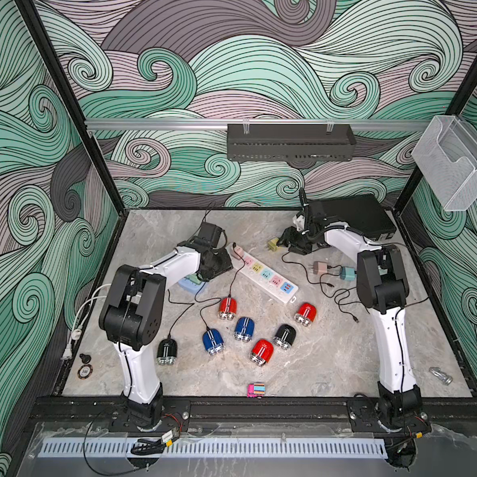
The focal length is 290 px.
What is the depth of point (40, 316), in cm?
80.2
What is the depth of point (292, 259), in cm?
106.1
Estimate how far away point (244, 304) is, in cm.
95.8
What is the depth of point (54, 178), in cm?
85.8
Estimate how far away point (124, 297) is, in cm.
55.7
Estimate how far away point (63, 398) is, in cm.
79.0
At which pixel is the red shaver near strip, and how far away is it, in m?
(228, 306), 0.919 m
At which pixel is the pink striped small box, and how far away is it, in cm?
(253, 390), 76.5 cm
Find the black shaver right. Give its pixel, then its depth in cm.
(284, 335), 86.0 cm
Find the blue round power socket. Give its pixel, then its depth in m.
(188, 285), 0.972 m
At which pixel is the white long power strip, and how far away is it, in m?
(261, 277), 0.989 m
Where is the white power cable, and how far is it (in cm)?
(75, 334), 91.8 cm
